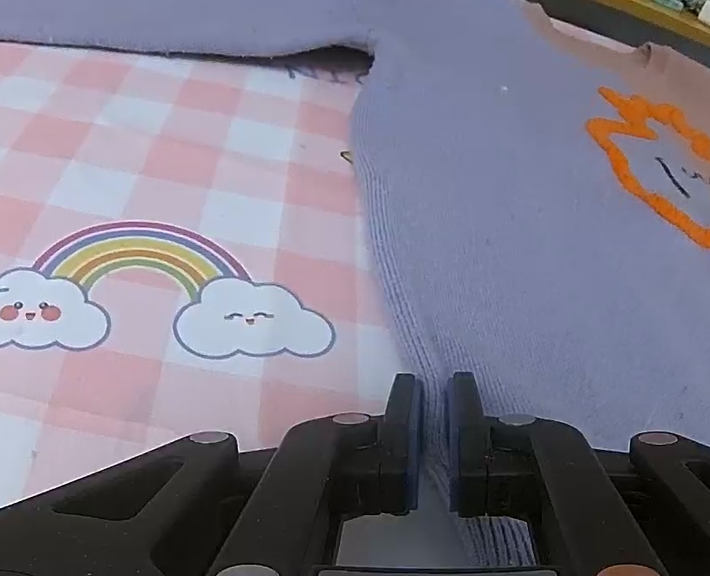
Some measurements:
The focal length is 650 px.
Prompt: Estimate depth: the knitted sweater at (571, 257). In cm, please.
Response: about 22.6cm

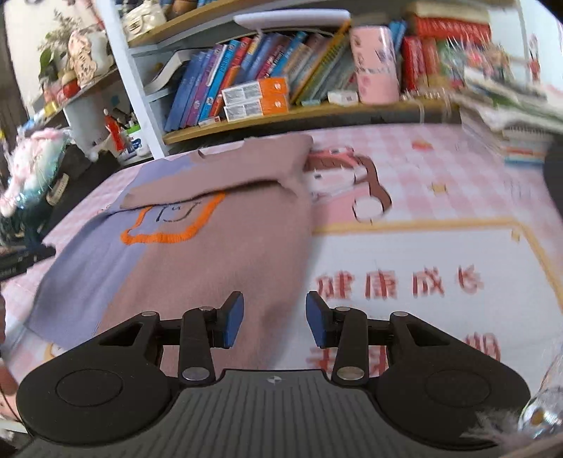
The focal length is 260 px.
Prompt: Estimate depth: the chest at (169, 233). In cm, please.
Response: about 29.1cm

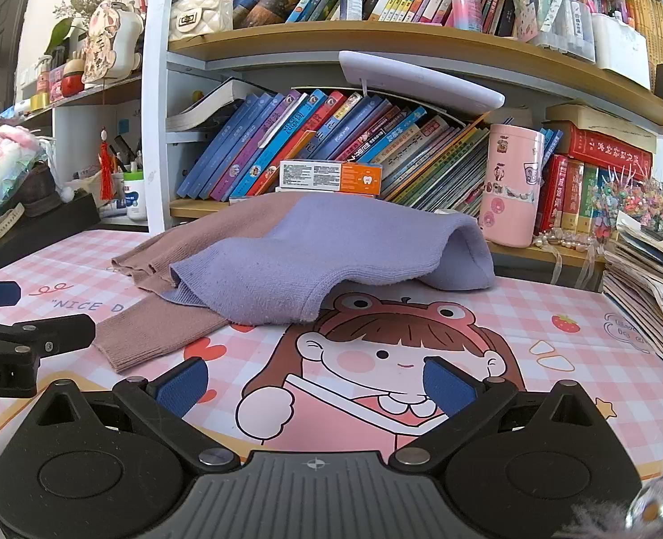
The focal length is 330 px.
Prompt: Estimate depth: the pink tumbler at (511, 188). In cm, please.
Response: about 38.2cm

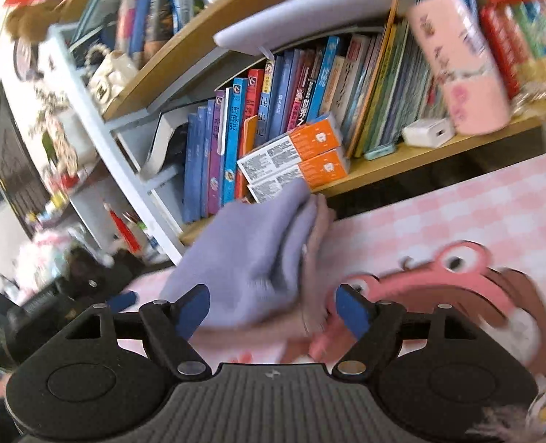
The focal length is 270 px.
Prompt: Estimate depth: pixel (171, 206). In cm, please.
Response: about 52.3cm

